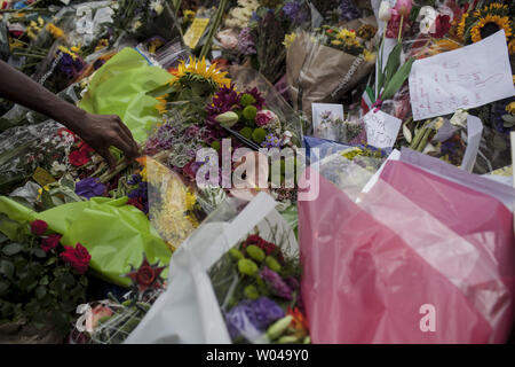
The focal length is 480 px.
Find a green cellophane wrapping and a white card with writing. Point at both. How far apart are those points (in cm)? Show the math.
Green cellophane wrapping: pixel (127, 92), depth ~ 141.0 cm
White card with writing: pixel (381, 129), depth ~ 129.7 cm
Offset in the image plane ~ 72.5 cm
Depth offset = 141.0 - 129.7 = 11.3 cm
Distance = sqrt(offset in the image plane**2 + depth offset**2) = sqrt(72.5**2 + 11.3**2) = 73.4 cm
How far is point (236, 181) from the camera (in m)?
1.12
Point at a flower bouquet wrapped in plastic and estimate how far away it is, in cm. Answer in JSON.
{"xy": [230, 282], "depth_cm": 80.8}
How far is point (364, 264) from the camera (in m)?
0.80
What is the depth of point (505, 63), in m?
1.19
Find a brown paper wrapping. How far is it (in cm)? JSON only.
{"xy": [322, 71], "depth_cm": 144.4}
